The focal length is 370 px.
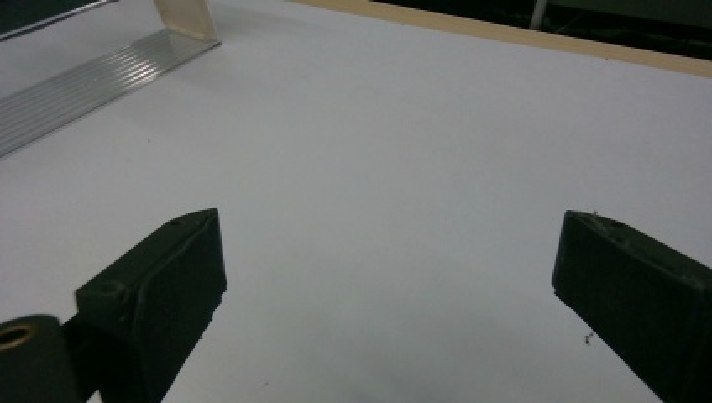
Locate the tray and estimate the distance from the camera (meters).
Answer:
(83, 79), 0.347 meters

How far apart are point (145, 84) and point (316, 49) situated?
0.542 ft

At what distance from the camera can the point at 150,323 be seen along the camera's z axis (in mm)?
61

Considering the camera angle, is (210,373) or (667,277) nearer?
(667,277)

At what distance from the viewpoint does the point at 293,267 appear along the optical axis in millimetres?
195

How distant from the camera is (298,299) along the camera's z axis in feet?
0.597

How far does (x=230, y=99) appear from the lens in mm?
312

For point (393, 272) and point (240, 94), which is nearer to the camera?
point (393, 272)

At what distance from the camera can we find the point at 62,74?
14.05 inches

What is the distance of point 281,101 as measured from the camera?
305mm

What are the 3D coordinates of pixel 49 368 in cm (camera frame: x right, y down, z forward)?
(-4.1, 2.3, 4.9)

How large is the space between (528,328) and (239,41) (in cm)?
38.1

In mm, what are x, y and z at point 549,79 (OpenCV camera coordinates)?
(162, -101, 303)

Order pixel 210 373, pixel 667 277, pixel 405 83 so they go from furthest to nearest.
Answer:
pixel 405 83, pixel 210 373, pixel 667 277

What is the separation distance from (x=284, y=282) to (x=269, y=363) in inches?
1.59

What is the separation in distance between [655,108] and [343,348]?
0.285m

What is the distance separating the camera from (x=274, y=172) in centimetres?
24.7

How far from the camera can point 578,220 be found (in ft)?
0.273
